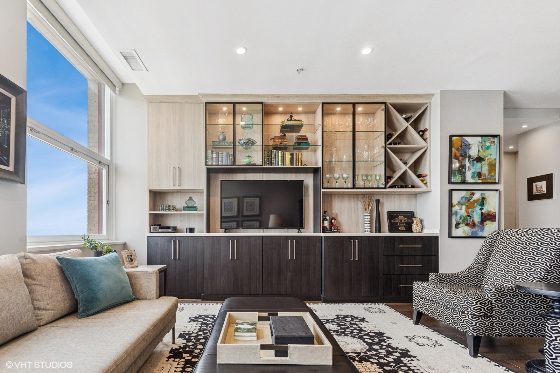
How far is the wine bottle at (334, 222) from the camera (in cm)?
382.0
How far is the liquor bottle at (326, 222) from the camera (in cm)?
386.0
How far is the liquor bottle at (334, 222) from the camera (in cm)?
382.0
